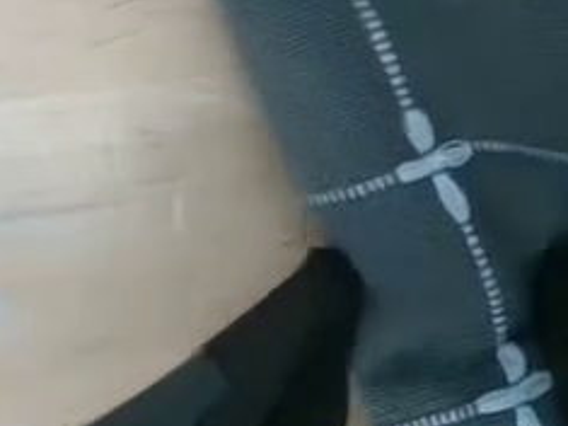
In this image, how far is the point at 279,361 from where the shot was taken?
72 mm

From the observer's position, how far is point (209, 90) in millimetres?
102

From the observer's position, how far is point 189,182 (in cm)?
10.2

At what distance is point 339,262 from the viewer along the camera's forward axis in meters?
0.098

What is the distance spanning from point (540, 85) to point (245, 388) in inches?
2.13

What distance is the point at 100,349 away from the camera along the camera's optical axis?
10.3 cm

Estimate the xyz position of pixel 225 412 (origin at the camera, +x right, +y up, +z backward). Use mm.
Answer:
(-4, -16, -64)

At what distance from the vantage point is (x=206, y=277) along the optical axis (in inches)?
4.07

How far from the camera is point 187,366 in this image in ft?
0.237

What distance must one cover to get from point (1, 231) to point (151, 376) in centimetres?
2.6

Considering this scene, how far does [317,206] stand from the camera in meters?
0.100

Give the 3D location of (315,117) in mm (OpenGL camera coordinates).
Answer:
(4, 12, -99)

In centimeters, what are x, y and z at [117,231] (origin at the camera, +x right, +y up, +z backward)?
(-2.1, -0.2, -10.2)

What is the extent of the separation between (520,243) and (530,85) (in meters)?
0.020

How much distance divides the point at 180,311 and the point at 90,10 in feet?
0.131

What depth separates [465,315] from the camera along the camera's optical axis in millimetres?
100

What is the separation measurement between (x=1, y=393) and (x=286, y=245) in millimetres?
40
